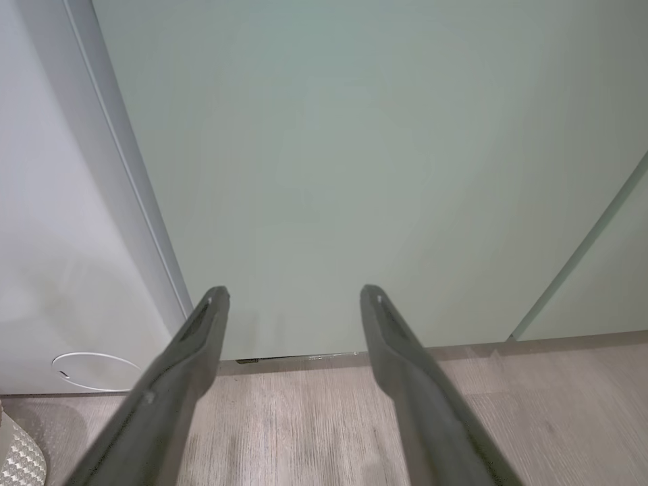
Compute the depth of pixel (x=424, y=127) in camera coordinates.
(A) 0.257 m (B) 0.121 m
(A)
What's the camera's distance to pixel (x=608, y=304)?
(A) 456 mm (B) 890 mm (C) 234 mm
(A)
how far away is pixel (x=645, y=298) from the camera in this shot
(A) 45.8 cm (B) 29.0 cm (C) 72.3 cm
(A)
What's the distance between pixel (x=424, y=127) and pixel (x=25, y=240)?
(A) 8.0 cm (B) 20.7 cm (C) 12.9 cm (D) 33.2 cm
(D)
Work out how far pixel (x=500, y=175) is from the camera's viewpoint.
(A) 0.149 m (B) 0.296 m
(B)
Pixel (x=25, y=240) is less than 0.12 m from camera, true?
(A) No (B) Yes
(A)
